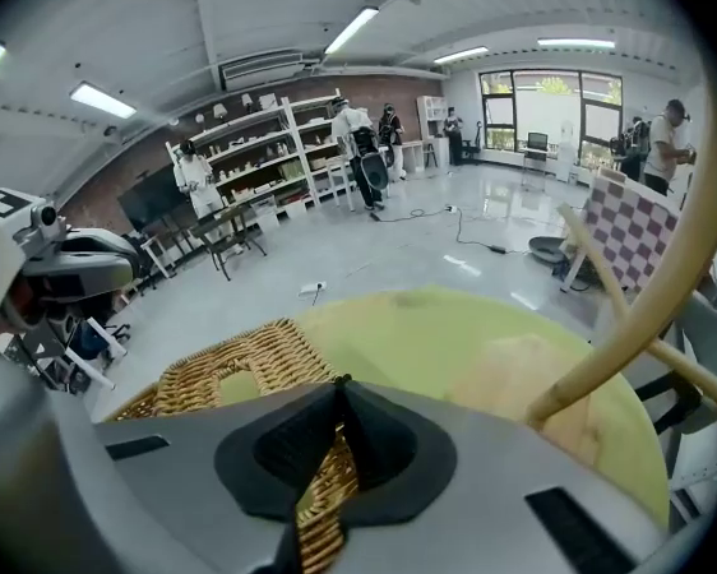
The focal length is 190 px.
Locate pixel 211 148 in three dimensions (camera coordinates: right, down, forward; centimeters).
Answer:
(-238.2, -228.6, 221.0)

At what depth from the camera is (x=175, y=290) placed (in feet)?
6.660

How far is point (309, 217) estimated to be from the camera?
2900 millimetres

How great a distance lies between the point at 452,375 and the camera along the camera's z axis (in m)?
0.168

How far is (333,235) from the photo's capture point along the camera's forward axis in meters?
2.195

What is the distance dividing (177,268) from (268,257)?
7.342 ft

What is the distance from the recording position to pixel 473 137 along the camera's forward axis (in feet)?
12.612

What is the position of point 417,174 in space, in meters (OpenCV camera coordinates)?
(1.377, -2.551, 3.924)

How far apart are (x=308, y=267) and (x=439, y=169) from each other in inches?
171.57

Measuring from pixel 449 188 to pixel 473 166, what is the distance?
7.469ft

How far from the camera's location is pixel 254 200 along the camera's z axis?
9.266 feet

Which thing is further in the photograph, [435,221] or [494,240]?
[435,221]

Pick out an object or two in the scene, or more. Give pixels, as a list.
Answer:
- lid [237, 361]

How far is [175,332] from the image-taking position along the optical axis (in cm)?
137.5

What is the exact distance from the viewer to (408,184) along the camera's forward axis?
10.911 ft

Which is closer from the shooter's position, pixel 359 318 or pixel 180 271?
pixel 359 318

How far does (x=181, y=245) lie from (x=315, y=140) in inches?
124.26

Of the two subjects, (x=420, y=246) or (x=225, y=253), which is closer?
(x=420, y=246)
